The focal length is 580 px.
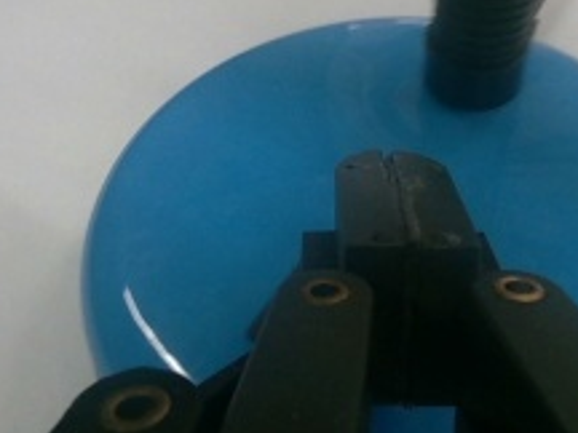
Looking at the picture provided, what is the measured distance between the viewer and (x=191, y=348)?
0.349 ft

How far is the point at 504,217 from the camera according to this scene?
11.5 centimetres

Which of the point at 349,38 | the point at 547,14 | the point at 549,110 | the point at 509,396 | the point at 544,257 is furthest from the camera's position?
the point at 547,14

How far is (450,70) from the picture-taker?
0.129m

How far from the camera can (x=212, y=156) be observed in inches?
5.27

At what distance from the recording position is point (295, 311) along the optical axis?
69mm

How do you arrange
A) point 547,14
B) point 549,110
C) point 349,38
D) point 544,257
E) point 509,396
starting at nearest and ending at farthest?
1. point 509,396
2. point 544,257
3. point 549,110
4. point 349,38
5. point 547,14

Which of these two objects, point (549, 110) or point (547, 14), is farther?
point (547, 14)

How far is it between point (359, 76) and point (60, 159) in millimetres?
91

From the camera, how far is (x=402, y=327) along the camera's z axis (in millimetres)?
79

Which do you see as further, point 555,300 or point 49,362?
point 49,362

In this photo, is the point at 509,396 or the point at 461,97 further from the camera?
the point at 461,97

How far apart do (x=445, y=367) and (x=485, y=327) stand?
0.015m

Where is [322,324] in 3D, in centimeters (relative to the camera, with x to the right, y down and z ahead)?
(0.4, 1.2, 6.6)

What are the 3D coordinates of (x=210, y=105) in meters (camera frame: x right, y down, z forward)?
(-0.019, -0.027, 0.145)

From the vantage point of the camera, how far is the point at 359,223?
0.083 m

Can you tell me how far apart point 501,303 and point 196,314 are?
2.38 inches

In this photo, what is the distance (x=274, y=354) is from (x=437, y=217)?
34 millimetres

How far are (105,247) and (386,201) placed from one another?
63 mm

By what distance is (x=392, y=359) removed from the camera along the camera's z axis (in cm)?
8.0

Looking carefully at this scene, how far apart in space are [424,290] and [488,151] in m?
0.060

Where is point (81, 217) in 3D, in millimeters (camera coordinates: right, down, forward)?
(-54, 0, 160)

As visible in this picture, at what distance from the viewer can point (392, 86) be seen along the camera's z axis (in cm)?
14.1
